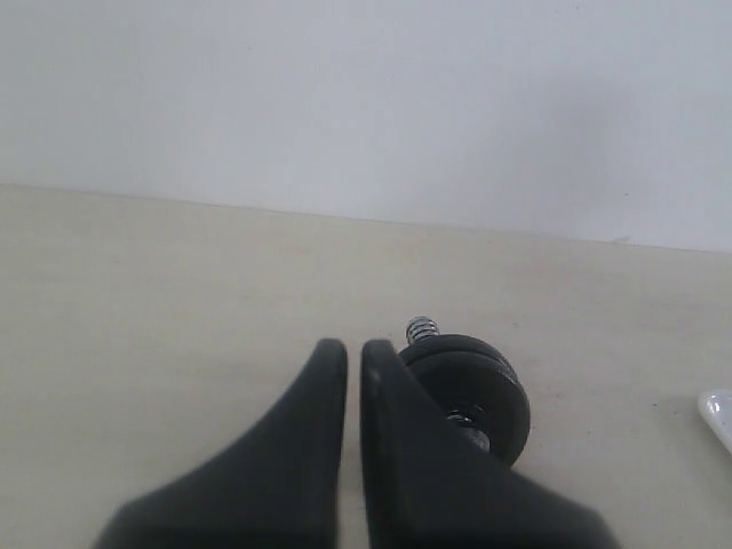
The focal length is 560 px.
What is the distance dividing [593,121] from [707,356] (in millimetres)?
264

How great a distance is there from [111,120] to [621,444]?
0.577m

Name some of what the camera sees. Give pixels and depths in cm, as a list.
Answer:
- tray (718,413): 39.0 cm

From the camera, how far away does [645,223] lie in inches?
25.65

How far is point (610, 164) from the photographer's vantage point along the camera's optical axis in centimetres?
62.0

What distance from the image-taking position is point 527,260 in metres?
0.592

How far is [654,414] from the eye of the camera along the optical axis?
38.9 cm

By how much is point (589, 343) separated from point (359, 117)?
324 mm

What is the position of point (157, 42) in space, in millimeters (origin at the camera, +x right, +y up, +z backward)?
(-211, 211, -580)

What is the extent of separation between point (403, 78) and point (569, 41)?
166 mm

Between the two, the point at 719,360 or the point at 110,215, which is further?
the point at 110,215

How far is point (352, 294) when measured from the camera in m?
0.505

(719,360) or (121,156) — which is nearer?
(719,360)

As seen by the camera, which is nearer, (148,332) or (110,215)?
(148,332)

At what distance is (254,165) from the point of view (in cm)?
64.0

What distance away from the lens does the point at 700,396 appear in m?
0.405

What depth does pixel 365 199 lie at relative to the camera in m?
0.654

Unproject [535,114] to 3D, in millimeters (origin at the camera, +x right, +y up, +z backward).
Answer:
(182, 142, -598)
